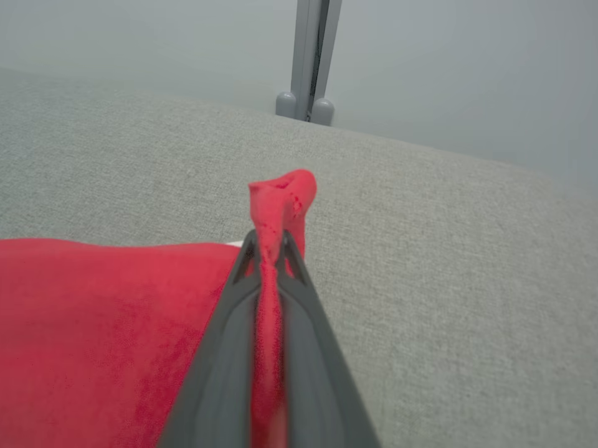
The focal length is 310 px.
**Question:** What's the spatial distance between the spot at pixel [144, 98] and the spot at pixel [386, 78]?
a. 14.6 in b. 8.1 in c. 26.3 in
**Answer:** a

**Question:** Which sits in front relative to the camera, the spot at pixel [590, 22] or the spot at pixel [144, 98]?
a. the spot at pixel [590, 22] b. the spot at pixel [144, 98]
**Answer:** b

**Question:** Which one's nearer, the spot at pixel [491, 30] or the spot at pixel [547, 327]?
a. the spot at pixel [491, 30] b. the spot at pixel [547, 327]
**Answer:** b

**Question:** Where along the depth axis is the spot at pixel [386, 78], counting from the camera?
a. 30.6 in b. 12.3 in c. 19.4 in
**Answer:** c

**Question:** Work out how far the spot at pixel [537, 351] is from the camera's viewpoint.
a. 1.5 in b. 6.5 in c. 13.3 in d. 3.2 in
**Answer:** b

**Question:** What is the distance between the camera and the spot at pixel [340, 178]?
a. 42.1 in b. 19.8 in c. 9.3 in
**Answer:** c

